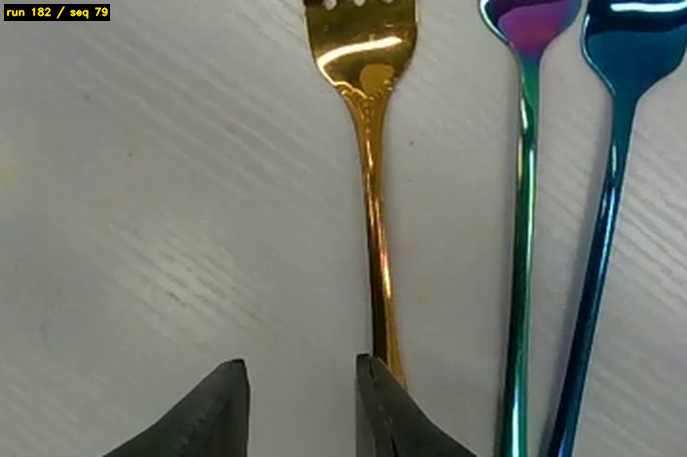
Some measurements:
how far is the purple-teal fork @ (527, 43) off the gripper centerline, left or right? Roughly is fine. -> 5 cm to the right
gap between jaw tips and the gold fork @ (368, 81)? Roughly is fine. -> 7 cm
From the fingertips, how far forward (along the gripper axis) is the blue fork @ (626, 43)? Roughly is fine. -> 7 cm
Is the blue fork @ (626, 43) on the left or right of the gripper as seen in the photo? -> right
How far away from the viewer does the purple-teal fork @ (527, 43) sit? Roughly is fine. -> 17 cm
